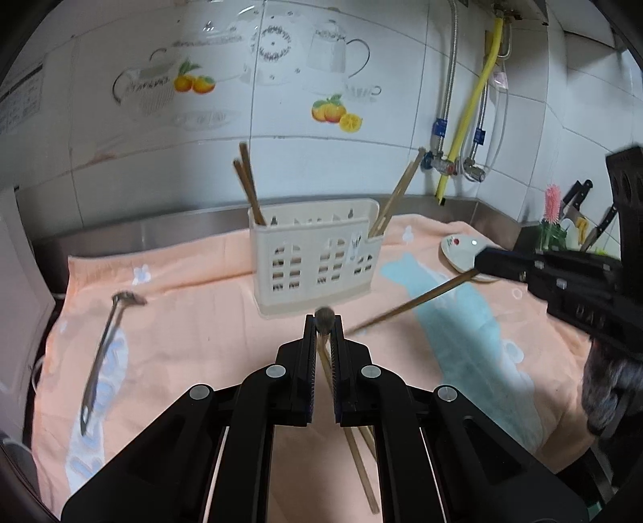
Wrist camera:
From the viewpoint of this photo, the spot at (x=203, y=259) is 0.37 m away.
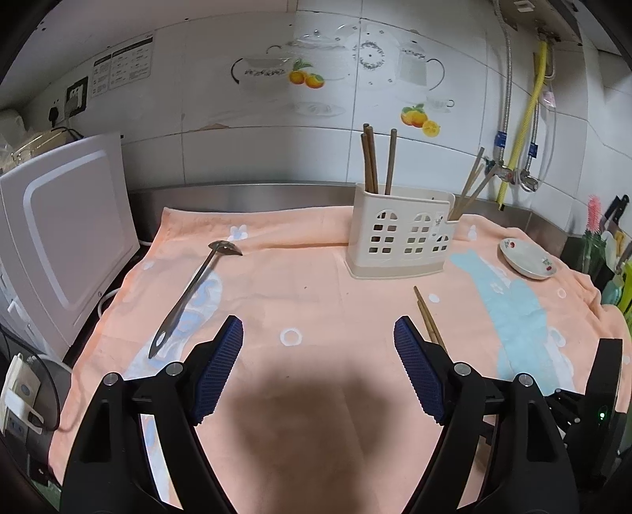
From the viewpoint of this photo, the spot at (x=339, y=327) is 0.30 m away.
